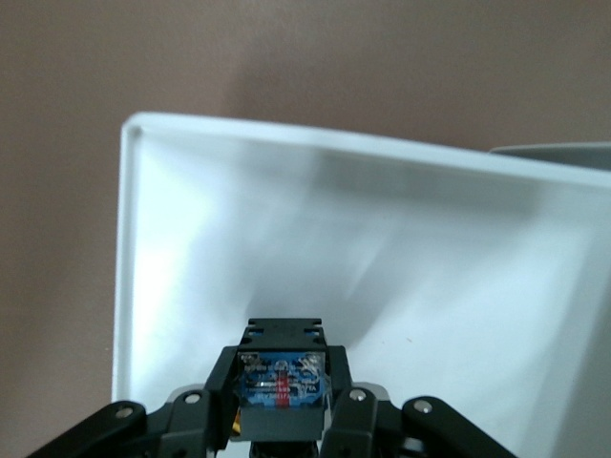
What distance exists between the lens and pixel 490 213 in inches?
6.04

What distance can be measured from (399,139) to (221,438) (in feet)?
0.619

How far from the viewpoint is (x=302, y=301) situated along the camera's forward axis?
165 mm

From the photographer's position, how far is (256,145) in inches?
5.50

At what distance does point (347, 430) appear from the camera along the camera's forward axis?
9.2 cm

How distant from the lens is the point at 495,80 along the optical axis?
0.757 ft

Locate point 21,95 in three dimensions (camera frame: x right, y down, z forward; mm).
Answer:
(-163, -77, 208)

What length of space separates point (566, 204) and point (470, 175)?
7.4 cm

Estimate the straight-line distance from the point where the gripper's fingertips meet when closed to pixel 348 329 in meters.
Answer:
0.034

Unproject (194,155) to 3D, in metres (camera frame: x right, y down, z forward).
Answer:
(-0.045, -0.030, 0.146)

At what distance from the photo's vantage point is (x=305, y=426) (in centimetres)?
13.5

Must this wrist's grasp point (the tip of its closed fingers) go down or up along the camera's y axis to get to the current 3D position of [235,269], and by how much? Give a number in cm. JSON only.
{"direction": "up", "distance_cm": 4.3}

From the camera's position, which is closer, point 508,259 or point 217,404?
point 217,404

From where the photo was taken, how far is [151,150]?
0.532 ft

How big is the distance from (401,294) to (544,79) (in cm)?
18.0

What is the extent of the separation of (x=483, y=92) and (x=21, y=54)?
272 mm

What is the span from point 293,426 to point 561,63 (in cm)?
26.2

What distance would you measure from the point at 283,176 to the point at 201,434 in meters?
0.092

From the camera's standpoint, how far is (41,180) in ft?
0.718

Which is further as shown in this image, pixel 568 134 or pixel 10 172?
pixel 568 134

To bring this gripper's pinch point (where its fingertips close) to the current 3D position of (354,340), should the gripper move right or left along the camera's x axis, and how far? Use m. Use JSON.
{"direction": "right", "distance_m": 0.034}

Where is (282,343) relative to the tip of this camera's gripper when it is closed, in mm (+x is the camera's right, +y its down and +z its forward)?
(1, -17, -24)

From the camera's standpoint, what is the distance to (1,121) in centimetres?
21.0

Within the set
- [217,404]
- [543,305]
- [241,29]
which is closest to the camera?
[217,404]

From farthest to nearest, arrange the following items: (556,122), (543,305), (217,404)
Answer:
(556,122), (543,305), (217,404)

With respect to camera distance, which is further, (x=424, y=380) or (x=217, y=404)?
(x=424, y=380)

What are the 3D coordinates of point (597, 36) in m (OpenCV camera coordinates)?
(0.182, -0.122, 0.231)
